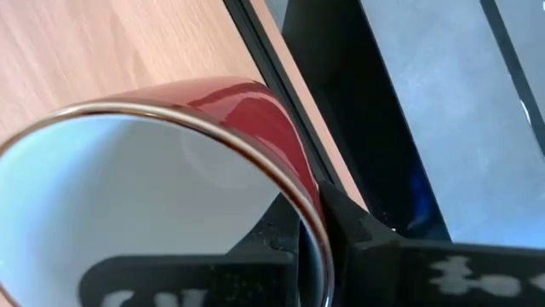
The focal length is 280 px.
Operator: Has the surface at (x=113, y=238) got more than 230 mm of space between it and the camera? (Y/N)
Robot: N
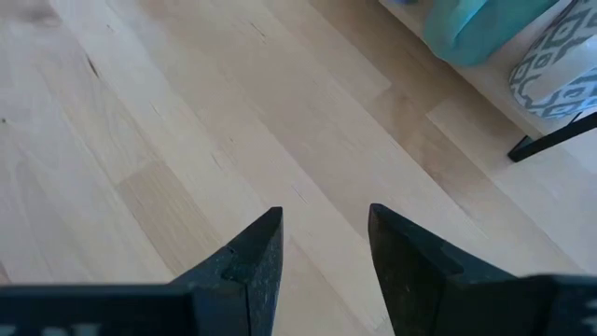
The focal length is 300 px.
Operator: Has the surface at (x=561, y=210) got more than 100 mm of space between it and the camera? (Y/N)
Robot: Y
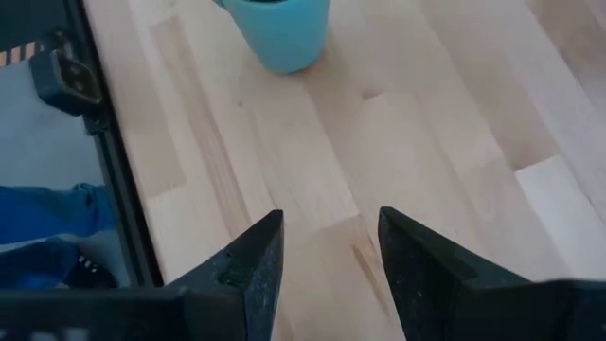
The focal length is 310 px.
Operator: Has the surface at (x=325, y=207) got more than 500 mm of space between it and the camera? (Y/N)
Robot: N
